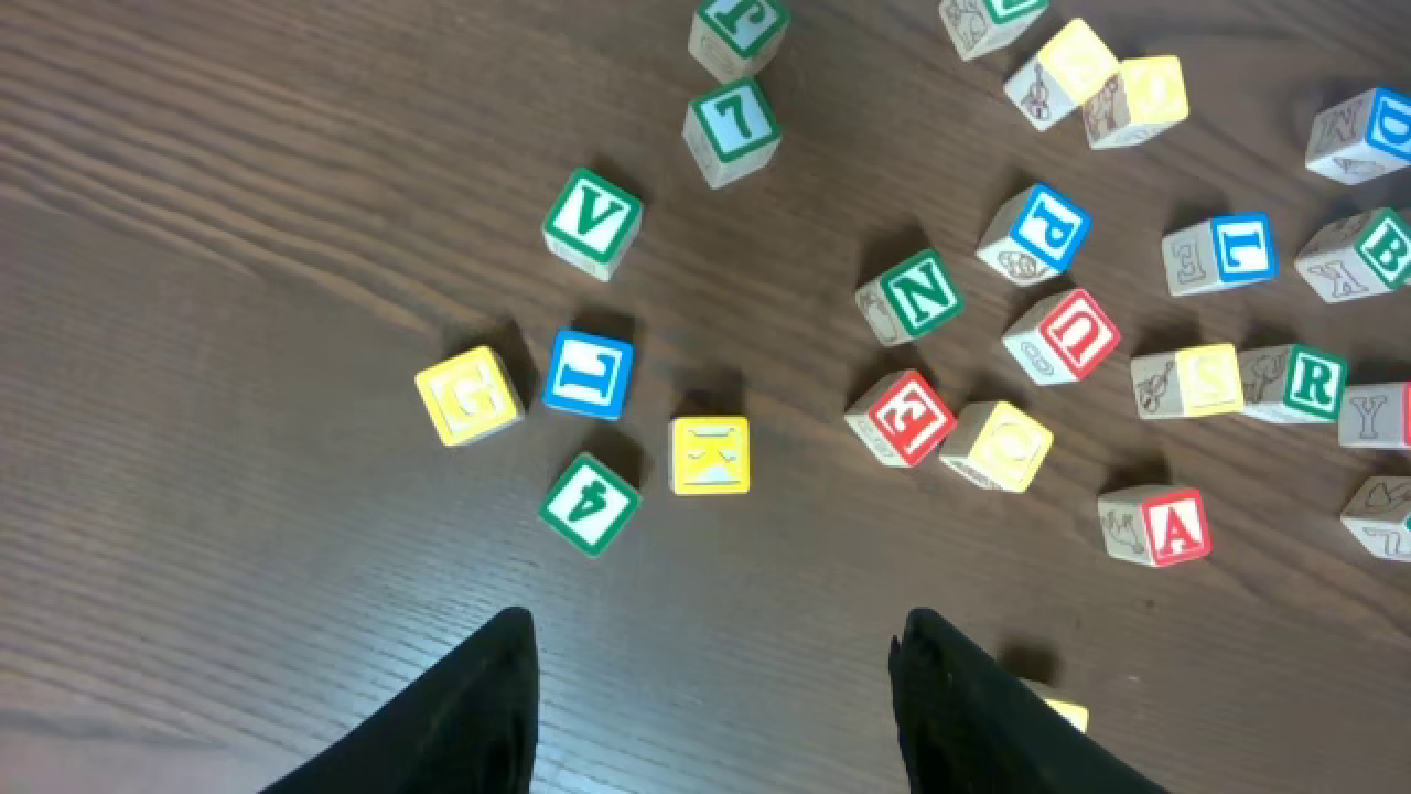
1. what's the camera-frame offset from the yellow cube at pixel (468, 393) to the blue-faced cube at pixel (1030, 243) (left/right, up/down, forward/back)?
9.0 in right, 2.5 in up and 1.3 in forward
2. Can you tell me if the yellow block at pixel (708, 437) is right or left of the yellow cube at pixel (468, 393) in this shot?
right
3. Is the yellow cube at pixel (468, 393) too wide to fit between gripper fingers opened all the way to 3 in?
no
4. If the robot picked up the blue-faced cube at pixel (1030, 243) and carried it over to the yellow block at pixel (708, 437), would it move up or down in the image?
down
5. Is the yellow block at pixel (708, 437) slimmer than 2 in?
yes
6. From this view, does the blue-faced cube at pixel (1030, 243) appear narrower than 3 in?
yes
